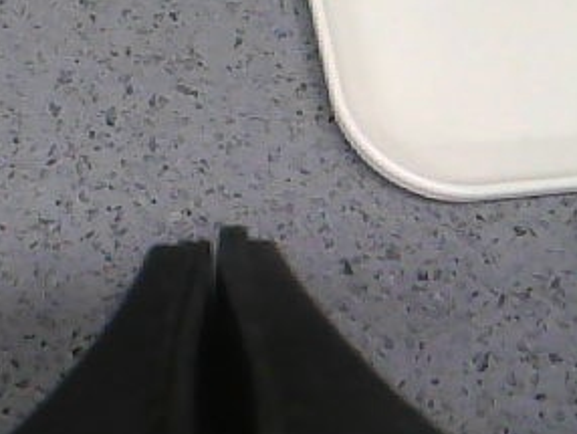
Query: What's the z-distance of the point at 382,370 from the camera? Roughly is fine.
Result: Around 0.26 meters.
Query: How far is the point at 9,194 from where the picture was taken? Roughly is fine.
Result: Around 0.26 meters.
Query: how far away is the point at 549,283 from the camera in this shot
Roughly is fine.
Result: Around 0.28 meters.
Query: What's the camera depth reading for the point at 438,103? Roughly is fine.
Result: Around 0.29 meters.
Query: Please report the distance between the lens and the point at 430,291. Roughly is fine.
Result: Around 0.27 meters.
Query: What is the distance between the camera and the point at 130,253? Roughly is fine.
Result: Around 0.26 meters.
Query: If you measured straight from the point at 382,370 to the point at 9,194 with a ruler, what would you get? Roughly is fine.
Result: Around 0.11 meters.
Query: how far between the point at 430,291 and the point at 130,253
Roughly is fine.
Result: Around 0.08 meters.
